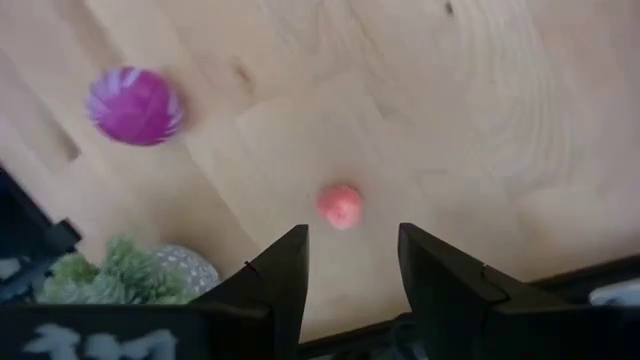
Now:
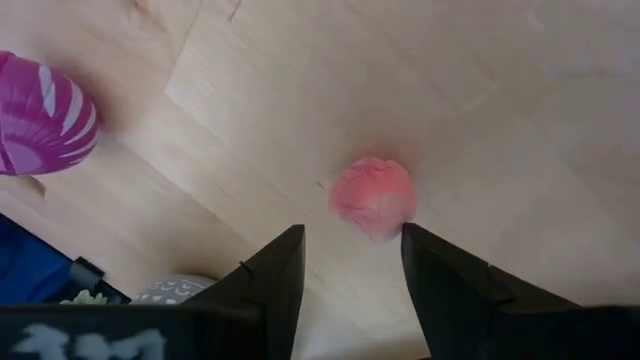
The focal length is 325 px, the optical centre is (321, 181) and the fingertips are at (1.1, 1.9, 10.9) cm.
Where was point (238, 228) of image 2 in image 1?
[240, 218]
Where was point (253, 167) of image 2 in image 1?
[267, 175]
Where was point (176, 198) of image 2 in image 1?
[199, 185]
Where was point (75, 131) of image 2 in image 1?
[174, 126]
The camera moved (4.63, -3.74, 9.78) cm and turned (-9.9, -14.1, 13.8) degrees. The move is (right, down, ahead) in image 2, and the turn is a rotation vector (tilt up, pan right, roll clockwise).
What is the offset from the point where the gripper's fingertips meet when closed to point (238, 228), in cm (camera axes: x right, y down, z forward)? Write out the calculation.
Same point in image 1: (240, 218)
Lens distortion: small
Without the rotation = (240, 218) rotated by (9.9, 14.1, -13.8) degrees = (325, 170)
Parallax in x = 325 − 238 = 87 px
Pixels from centre = 325 − 321 = 4 px
Depth = (focal length × move right − pixels from centre × move ahead) / parallax = (325 × 4.63 − 4 × 9.78) / 87 = (1504.75 − 39.12) / 87 = 1465.63 / 87 = 16.8 cm
Right of the camera = (x − centre x) × depth / focal length = (238 − 321) × 16.8 / 325 = -4.3 cm
Down from the camera = (y − centre y) × depth / focal length = (228 − 181) × 16.8 / 325 = 2.4 cm
From the fingertips = (right, down, depth) − fingertips = (-4.3, 2.4, 16.8) − (1.1, 1.9, 10.9) = (-5.4, 0.5, 5.9) cm
Between the fingers? no
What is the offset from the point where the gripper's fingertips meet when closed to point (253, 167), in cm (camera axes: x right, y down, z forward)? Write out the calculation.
Same point in image 1: (267, 175)
Lens distortion: small
Without the rotation = (267, 175) rotated by (9.9, 14.1, -13.8) degrees = (340, 122)
Parallax in x = 340 − 253 = 87 px
Pixels from centre = 340 − 321 = 19 px
Depth = (focal length × move right − pixels from centre × move ahead) / parallax = (325 × 4.63 − 19 × 9.78) / 87 = (1504.75 − 185.82) / 87 = 1318.93 / 87 = 15.2 cm
Right of the camera = (x − centre x) × depth / focal length = (253 − 321) × 15.2 / 325 = -3.2 cm
Down from the camera = (y − centre y) × depth / focal length = (167 − 181) × 15.2 / 325 = -0.7 cm
From the fingertips = (right, down, depth) − fingertips = (-3.2, -0.7, 15.2) − (1.1, 1.9, 10.9) = (-4.3, -2.6, 4.3) cm
Between the fingers? no
